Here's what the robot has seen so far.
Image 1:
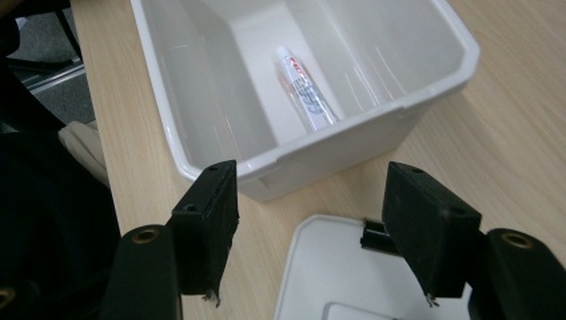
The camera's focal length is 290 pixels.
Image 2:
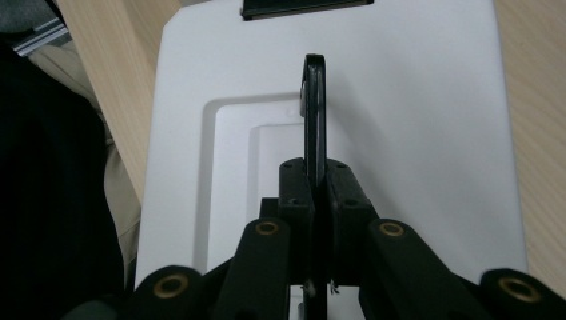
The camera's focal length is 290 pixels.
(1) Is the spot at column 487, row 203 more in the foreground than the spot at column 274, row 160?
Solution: Yes
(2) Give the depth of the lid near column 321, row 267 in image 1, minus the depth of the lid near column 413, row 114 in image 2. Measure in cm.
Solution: 11.9 cm
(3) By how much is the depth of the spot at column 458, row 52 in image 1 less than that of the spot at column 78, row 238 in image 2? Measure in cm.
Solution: 15.5 cm
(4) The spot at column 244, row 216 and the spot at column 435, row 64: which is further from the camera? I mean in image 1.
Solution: The spot at column 244, row 216
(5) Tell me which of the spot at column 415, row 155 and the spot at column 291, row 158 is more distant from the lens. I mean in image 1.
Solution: The spot at column 415, row 155
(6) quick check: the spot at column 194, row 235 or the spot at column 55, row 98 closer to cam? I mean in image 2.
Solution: The spot at column 194, row 235
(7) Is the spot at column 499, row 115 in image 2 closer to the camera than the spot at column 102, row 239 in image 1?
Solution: Yes
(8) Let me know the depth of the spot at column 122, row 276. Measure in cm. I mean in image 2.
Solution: Around 35.3 cm
